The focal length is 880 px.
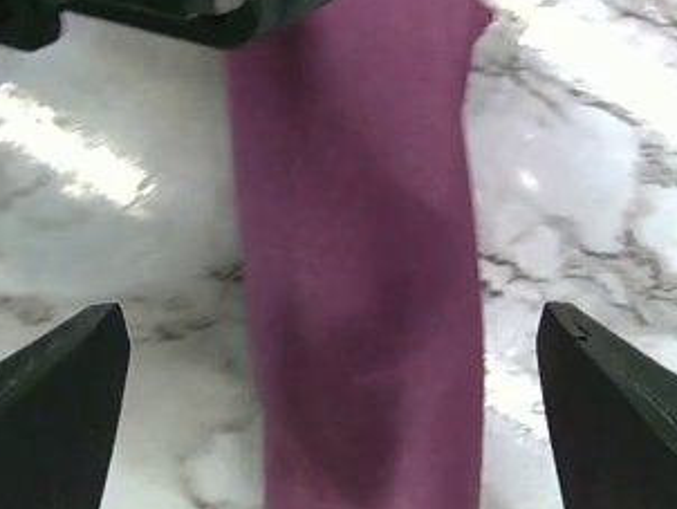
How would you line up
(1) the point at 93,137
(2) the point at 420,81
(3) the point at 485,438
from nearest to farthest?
(2) the point at 420,81, (1) the point at 93,137, (3) the point at 485,438

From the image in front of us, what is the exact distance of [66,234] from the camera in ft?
0.633

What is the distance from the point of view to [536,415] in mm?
209

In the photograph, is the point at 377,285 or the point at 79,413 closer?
the point at 79,413

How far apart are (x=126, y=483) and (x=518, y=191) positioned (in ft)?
0.374

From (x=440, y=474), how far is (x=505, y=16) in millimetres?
95

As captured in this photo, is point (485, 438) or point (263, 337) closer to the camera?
point (263, 337)

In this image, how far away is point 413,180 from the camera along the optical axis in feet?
0.550

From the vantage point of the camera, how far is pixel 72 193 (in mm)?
190

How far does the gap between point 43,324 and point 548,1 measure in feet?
0.428

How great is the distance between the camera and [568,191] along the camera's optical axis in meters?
0.192

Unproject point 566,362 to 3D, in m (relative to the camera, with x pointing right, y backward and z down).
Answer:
(0.034, -0.131, 0.016)

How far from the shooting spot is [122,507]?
214mm

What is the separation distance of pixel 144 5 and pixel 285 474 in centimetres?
13.8

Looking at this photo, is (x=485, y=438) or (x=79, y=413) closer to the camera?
(x=79, y=413)

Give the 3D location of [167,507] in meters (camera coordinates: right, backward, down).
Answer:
(-0.041, -0.214, 0.060)

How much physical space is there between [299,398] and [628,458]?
0.289 ft

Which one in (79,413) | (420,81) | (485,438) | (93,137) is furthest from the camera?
(485,438)

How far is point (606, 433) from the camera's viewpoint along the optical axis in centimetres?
11.0

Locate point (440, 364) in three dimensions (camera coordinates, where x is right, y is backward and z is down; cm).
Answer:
(2.0, -17.7, 2.2)

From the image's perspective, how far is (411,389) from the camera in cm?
17.6

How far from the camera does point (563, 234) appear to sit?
0.195 m

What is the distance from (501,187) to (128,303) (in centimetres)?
8.6
